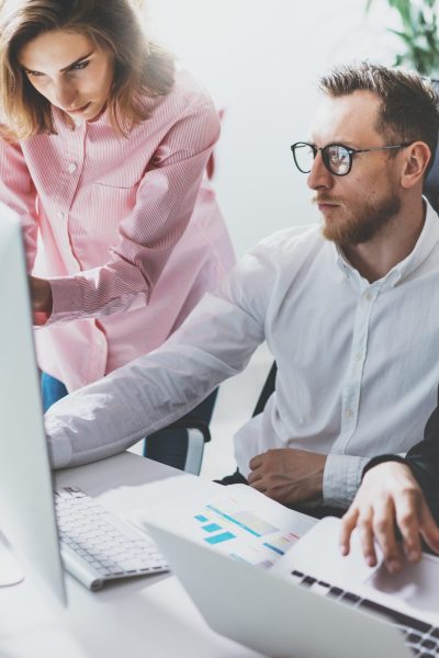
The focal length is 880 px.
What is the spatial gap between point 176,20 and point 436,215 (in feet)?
7.63

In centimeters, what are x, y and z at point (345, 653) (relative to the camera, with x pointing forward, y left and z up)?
(75, -11, -27)

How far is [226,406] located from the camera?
3506mm

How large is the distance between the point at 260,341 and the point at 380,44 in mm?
2476

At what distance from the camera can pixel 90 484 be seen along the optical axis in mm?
1268

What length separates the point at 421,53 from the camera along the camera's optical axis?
3412mm

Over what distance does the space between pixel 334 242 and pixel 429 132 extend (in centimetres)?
27

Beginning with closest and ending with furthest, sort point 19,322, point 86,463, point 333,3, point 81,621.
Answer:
1. point 19,322
2. point 81,621
3. point 86,463
4. point 333,3

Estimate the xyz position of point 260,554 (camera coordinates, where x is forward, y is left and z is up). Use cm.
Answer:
(107, -5, -27)

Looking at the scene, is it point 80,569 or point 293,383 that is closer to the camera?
point 80,569

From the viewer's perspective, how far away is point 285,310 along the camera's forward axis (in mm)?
1607

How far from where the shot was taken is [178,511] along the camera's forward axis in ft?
3.89

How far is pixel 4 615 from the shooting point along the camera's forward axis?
938 millimetres

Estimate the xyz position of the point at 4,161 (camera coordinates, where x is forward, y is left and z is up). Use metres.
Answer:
(1.82, 0.44, 0.34)

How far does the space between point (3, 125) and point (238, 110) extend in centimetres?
215

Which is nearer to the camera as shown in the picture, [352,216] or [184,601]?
[184,601]

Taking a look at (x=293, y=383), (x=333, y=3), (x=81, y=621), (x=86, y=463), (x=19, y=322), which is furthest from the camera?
(x=333, y=3)

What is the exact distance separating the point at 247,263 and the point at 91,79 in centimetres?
44

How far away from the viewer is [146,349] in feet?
6.30

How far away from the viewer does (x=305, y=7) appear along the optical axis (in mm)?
3762

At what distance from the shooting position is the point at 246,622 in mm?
826

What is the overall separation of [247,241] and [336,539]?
3.04 m

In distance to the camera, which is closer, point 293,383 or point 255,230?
point 293,383
